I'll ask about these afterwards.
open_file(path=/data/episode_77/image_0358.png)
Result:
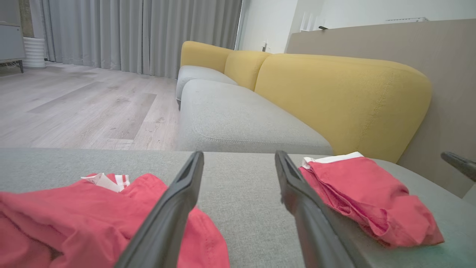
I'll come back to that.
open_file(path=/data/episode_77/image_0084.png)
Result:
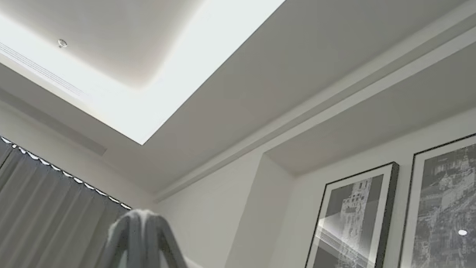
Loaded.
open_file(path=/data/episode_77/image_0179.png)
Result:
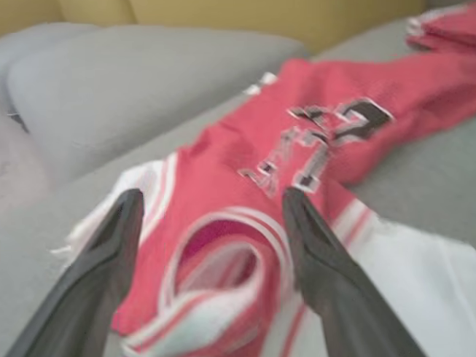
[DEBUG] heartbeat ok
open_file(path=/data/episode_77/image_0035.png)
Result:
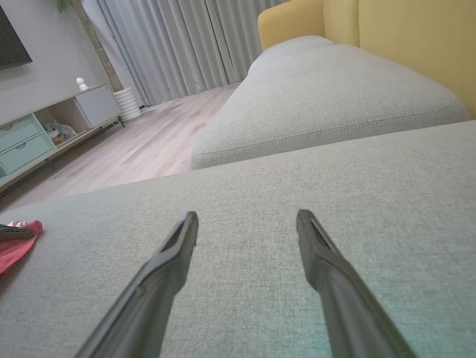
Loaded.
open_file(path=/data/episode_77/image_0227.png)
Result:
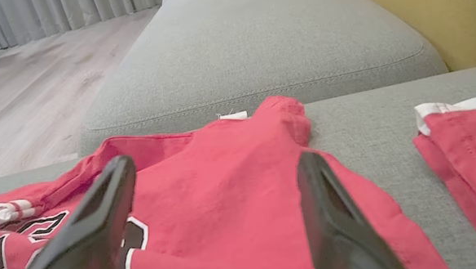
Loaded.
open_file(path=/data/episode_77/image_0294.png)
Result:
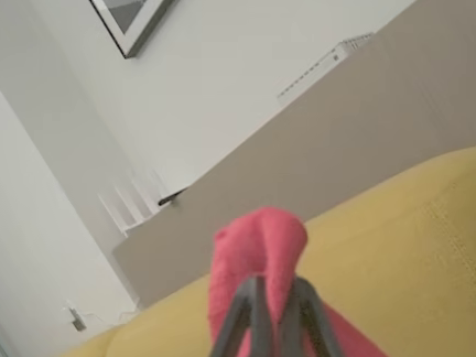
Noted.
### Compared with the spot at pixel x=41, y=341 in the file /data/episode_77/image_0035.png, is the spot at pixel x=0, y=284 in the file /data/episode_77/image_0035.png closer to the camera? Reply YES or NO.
NO

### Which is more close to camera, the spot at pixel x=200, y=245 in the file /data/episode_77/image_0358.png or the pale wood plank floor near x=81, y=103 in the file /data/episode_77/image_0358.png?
the spot at pixel x=200, y=245 in the file /data/episode_77/image_0358.png

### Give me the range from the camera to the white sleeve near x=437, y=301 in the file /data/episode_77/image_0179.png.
7.1 in

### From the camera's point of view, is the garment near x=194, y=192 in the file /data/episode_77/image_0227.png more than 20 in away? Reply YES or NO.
NO

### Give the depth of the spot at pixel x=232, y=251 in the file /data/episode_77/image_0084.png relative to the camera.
83.6 in

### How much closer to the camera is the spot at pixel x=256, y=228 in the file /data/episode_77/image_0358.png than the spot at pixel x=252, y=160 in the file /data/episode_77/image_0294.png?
38.0 in

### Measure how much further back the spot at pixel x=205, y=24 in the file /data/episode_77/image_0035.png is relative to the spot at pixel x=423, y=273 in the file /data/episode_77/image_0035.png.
122.3 in

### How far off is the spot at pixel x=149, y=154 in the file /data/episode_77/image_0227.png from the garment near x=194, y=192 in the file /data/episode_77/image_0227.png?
3.8 in

